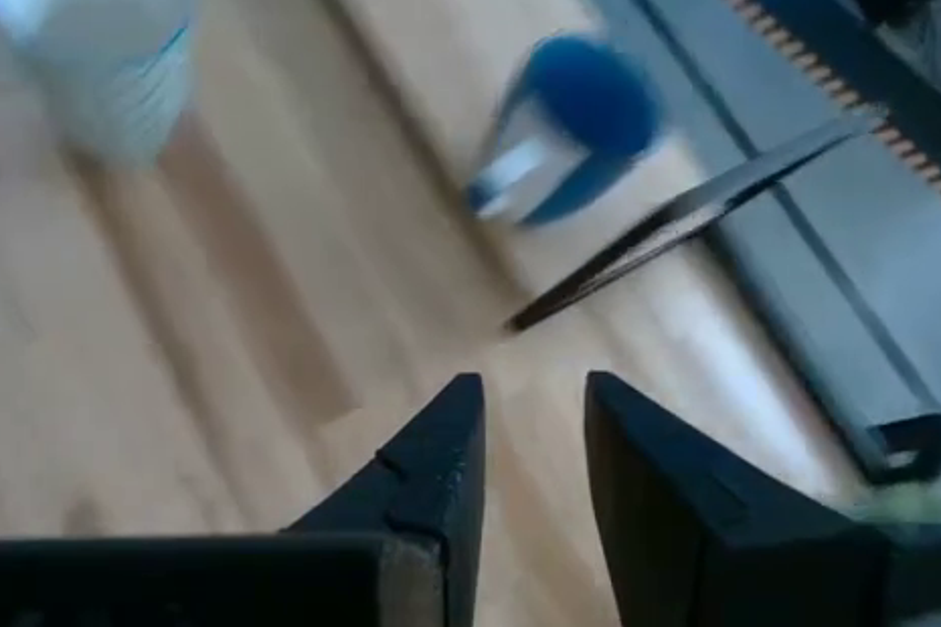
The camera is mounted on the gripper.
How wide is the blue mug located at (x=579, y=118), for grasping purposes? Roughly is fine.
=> Roughly 7 centimeters.
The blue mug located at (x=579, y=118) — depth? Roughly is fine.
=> Roughly 37 centimeters.
